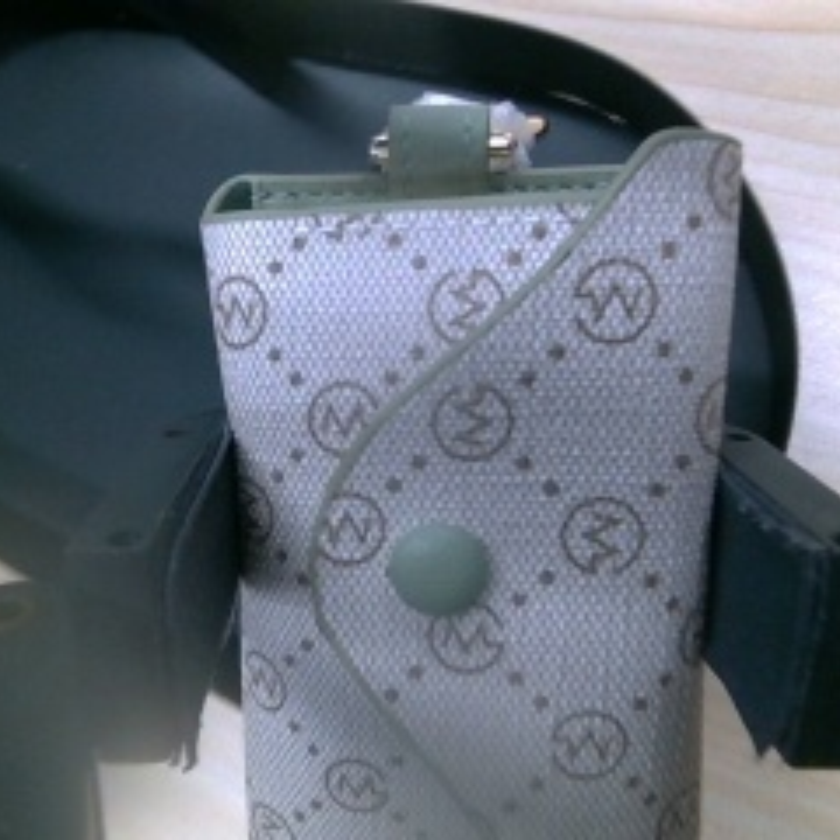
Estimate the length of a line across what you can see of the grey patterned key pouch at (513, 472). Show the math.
Real span ≈ 5.0 cm
Edge pixels: (239, 472), (715, 472)
Apparent span = 715 - 239 = 476 px
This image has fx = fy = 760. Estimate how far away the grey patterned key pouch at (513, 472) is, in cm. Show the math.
Distance from the camera = focal length · real span / apparent span = 760 · 5.0 / 476 = 8.0 cm
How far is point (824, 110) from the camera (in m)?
0.152
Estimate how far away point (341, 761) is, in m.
0.085
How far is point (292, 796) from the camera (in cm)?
8.8
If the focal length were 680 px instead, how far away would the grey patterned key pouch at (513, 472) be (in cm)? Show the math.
Distance from the camera = focal length · real span / apparent span = 680 · 5.0 / 476 = 7.1 cm
